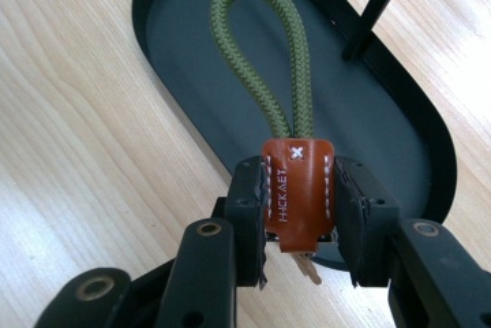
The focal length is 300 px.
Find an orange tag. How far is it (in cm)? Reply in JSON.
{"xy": [299, 159], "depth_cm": 9.8}
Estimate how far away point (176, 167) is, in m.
0.231
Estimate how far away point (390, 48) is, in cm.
26.2
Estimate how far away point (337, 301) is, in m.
0.222
